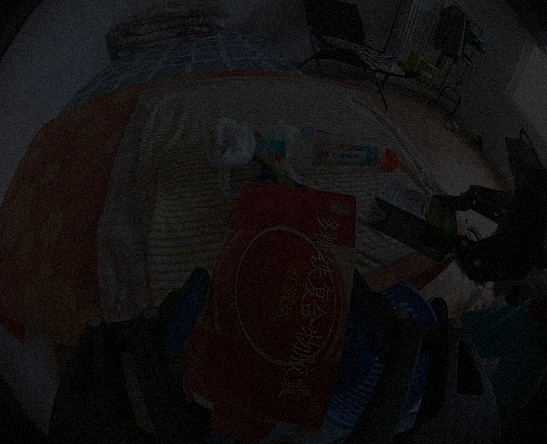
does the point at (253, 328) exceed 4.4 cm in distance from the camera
yep
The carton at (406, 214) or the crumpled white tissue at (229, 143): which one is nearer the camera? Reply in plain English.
Looking at the carton at (406, 214) and the crumpled white tissue at (229, 143), the camera sits closer to the carton.
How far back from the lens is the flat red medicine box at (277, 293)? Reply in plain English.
The distance from the camera to the flat red medicine box at (277, 293) is 9.8 cm.
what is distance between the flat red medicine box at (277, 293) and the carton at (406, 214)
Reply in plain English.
The distance separating the flat red medicine box at (277, 293) and the carton at (406, 214) is roughly 16.4 cm.
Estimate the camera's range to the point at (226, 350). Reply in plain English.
The z-distance from the camera to the point at (226, 350) is 8.5 cm.
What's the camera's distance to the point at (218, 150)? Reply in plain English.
From the look of it, the point at (218, 150) is 21.8 cm from the camera.
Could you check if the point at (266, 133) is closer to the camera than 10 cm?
nope
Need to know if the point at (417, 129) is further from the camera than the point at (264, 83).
yep
